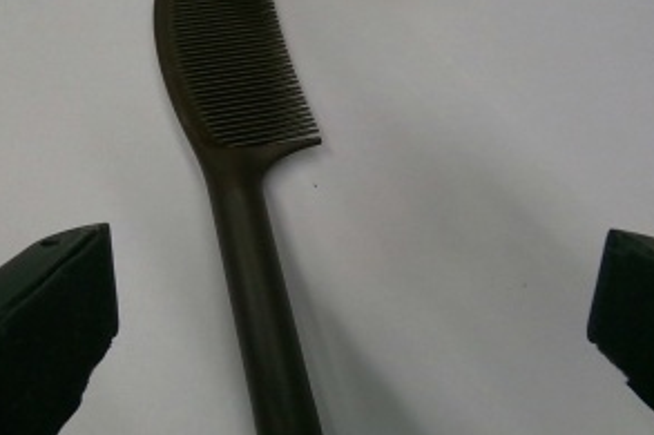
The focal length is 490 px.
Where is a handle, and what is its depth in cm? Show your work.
Location: (275, 369)
Edges: (237, 329), (291, 317)
Span in pixels = √((291 − 237)² + (329 − 317)²) = 55 px
True span ≈ 1.8 cm
Distance from the camera = focal length × true span / span in pixels = 490 × 1.8 / 55 = 16.0 cm
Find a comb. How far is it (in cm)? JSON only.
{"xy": [242, 110], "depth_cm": 18.6}
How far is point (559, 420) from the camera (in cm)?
15.5
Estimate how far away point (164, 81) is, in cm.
19.2
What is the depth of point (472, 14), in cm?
21.1
